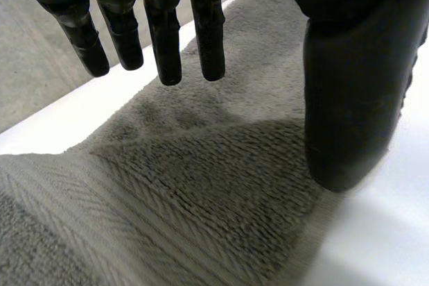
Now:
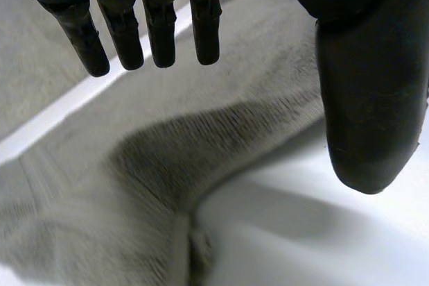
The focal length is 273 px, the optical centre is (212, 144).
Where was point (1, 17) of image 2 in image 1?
[1, 18]
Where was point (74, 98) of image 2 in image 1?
[66, 104]
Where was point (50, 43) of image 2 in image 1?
[50, 46]
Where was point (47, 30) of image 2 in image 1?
[48, 33]
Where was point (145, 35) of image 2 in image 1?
[151, 45]
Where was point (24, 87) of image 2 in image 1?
[19, 88]
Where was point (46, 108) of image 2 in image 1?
[39, 111]
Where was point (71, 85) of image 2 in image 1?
[68, 90]
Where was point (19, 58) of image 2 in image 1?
[16, 59]
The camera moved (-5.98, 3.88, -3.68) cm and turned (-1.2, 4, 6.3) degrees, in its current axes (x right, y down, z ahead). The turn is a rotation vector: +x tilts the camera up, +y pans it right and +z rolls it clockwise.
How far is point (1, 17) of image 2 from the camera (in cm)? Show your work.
Same point in image 1: (1, 18)
Lens distortion: small
With the camera's turn undone = (1, 18) rotated by (1.2, -4, -6.3) degrees = (-48, 30)
Disparity in x = -48 - 1 = -49 px
Pixels from centre = -48 - 212 = -260 px
Depth = (focal length * move right - pixels from centre * move ahead) / disparity = (273 * (-5.98) - (-260) * (-3.68)) / (-49) = (-1632.54 - 956.8) / (-49) = -2589.34 / (-49) = 52.8 cm
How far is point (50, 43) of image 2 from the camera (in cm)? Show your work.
Same point in image 1: (50, 46)
Lens distortion: small
With the camera's turn undone = (50, 46) rotated by (1.2, -4, -6.3) degrees = (11, 55)
Disparity in x = 11 - 50 = -39 px
Pixels from centre = 11 - 212 = -201 px
Depth = (focal length * move right - pixels from centre * move ahead) / disparity = (273 * (-5.98) - (-201) * (-3.68)) / (-39) = (-1632.54 - 739.68) / (-39) = -2372.22 / (-39) = 60.8 cm
